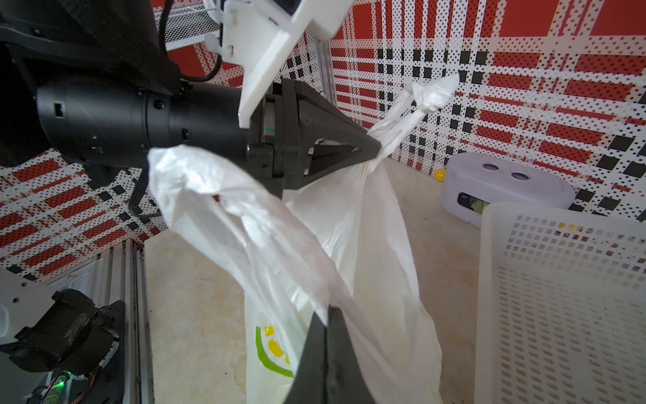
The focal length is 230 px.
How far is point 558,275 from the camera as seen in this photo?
0.37 metres

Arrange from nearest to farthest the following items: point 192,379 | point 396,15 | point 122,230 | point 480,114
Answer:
1. point 192,379
2. point 480,114
3. point 396,15
4. point 122,230

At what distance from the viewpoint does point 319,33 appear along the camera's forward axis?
0.371 feet

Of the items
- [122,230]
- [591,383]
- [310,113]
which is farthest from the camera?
[122,230]

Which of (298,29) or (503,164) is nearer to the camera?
(298,29)

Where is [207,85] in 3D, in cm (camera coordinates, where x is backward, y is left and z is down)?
(-14.5, 7.6, -6.8)

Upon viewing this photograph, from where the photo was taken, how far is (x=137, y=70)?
0.403 feet

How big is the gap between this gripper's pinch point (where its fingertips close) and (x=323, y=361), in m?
0.03

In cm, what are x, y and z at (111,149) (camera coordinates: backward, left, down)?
(-13.3, 12.6, -2.7)

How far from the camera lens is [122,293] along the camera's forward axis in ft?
1.65

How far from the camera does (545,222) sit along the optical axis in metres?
0.36

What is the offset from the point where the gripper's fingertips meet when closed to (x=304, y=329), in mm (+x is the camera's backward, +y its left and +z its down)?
(-2, 10, 2)

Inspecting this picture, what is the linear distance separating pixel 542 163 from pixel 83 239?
1.07 m

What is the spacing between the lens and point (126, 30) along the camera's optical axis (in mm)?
106

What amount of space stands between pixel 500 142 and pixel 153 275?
83.1 centimetres

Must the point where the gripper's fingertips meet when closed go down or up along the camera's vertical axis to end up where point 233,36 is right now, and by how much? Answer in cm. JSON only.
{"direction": "up", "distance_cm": 13.0}

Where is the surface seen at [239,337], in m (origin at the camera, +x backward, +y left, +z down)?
(-0.396, 0.151, 0.226)

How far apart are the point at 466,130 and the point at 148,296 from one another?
0.80 metres

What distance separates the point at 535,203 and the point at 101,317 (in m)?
0.76

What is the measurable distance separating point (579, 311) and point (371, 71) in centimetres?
64.3

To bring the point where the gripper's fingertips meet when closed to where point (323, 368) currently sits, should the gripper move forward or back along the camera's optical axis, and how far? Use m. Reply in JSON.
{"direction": "back", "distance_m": 0.031}

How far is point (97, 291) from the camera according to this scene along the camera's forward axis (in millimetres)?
519

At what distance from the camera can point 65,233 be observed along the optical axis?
1.820 ft

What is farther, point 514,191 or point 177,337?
point 177,337

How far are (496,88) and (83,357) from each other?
0.85 meters

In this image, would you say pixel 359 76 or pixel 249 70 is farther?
pixel 359 76

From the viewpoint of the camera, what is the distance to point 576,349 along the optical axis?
1.013 ft
